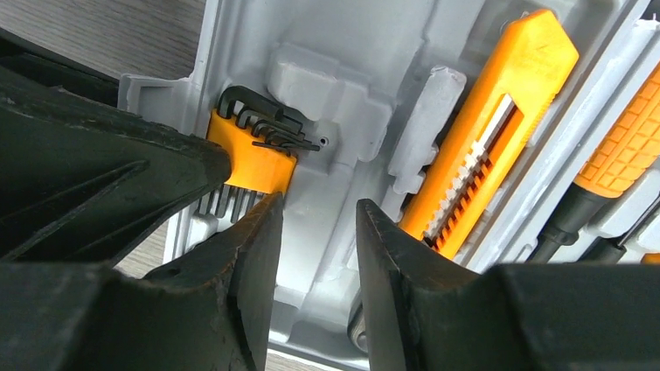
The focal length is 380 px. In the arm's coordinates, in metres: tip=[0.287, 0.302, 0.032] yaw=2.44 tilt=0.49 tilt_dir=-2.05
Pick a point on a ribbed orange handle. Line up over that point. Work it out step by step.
Ribbed orange handle: at (656, 115)
Going straight down, the gripper lands at: (317, 205)
Offset right in the picture ≈ 0.105 m
Offset up in the picture ≈ 0.043 m
Picture right, in the arm's axes = (cos(yaw), sin(yaw)) = (cos(2.44), sin(2.44)) = (-0.764, 0.645)
Picture up, in the arm's axes = (-sin(yaw), cos(yaw)) = (-0.645, -0.764)
Move = offset right · picture right + offset up · picture up = 0.105 · (-0.764, 0.645) + 0.043 · (-0.645, -0.764) = (-0.108, 0.035) m
New position = tip + move = (0.287, 0.302) + (-0.108, 0.035) = (0.179, 0.337) m
Length of the move = √((-0.108)² + 0.035²) = 0.114 m
Lined up before the move (within 0.02 m)? 0.114 ≥ 0.02, so no
